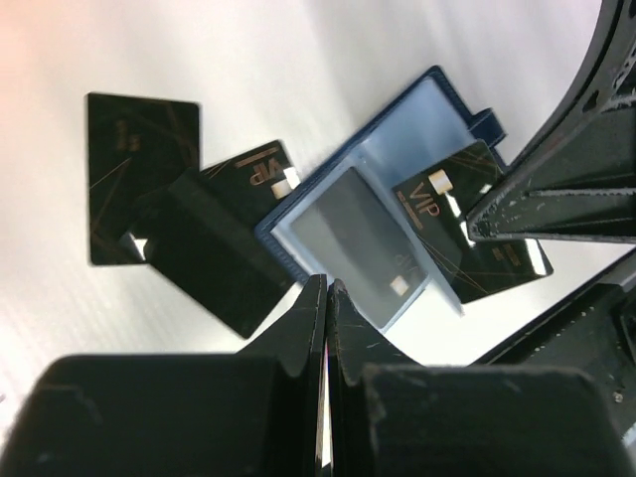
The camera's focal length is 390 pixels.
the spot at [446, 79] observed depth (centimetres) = 25.1
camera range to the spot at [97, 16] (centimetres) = 18.7
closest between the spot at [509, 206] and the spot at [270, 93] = spot at [509, 206]
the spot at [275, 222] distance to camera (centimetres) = 21.7
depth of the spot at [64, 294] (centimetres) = 18.4
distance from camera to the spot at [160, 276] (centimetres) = 19.9
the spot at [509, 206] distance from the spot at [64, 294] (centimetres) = 21.9
